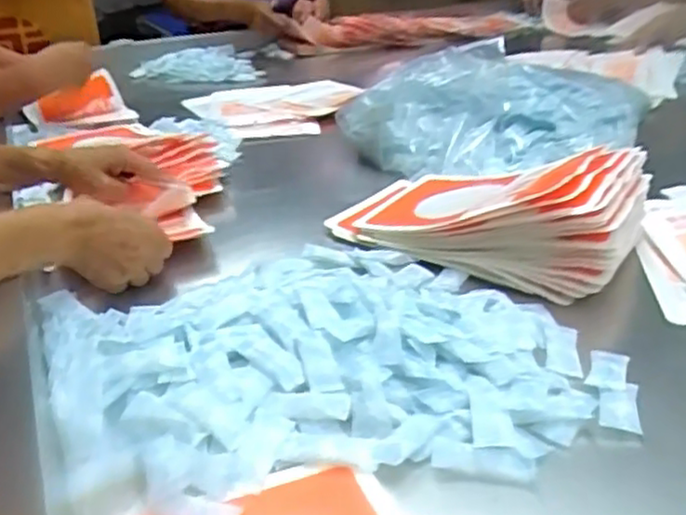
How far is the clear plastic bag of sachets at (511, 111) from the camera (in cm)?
102.7
